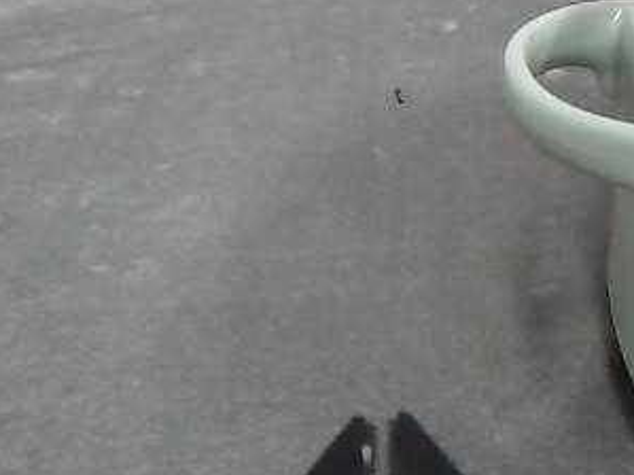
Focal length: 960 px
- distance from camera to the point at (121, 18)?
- 0.627 m
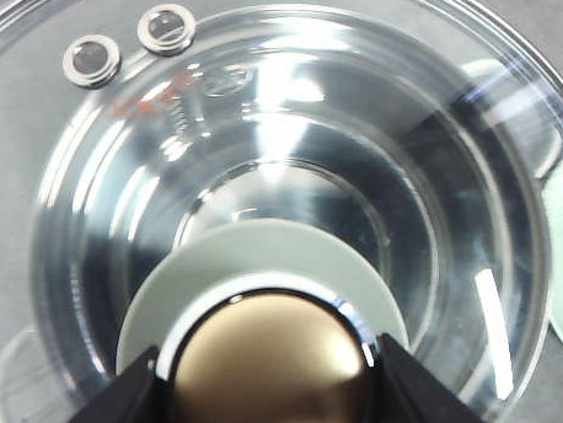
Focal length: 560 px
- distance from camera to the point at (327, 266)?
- 0.111 m
